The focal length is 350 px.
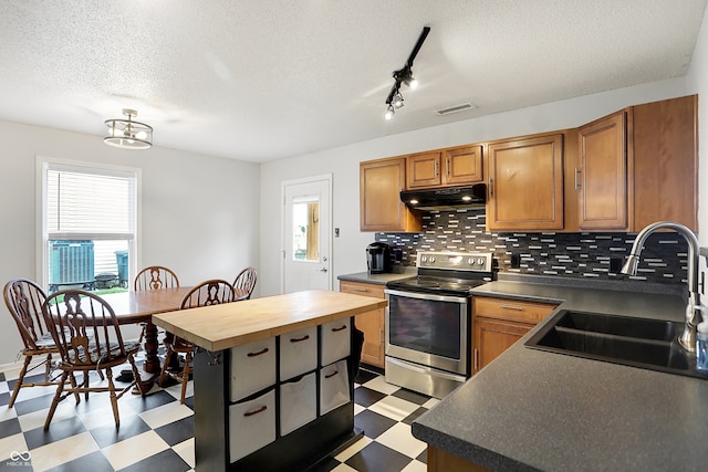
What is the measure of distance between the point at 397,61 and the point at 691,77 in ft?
5.76

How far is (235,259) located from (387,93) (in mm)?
3401

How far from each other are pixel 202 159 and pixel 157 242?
1233 millimetres

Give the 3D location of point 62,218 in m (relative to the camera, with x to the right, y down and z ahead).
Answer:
(-2.98, -0.18, 3.62)

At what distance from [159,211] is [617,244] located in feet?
15.0

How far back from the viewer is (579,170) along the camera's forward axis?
240 cm

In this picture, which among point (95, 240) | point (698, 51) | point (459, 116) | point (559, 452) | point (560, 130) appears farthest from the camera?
point (95, 240)

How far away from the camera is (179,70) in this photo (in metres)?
2.28

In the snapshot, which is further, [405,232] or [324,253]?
[324,253]

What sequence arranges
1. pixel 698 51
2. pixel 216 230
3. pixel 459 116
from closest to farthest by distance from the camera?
pixel 698 51, pixel 459 116, pixel 216 230

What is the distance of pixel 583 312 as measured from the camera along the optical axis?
72.8 inches

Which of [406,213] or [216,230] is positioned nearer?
[406,213]

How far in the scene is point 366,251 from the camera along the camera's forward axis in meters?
3.72

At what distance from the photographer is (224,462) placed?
156 centimetres

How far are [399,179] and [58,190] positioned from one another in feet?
11.3

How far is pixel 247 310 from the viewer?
6.23 feet

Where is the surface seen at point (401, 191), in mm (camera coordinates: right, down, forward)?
(436, -410, 3283)

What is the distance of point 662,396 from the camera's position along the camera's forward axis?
866mm

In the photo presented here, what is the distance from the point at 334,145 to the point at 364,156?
45cm

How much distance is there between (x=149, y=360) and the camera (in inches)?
118

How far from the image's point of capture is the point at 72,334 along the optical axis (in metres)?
2.30

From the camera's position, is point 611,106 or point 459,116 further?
point 459,116

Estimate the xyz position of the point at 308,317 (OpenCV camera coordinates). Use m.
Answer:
(-0.22, 0.40, 1.73)
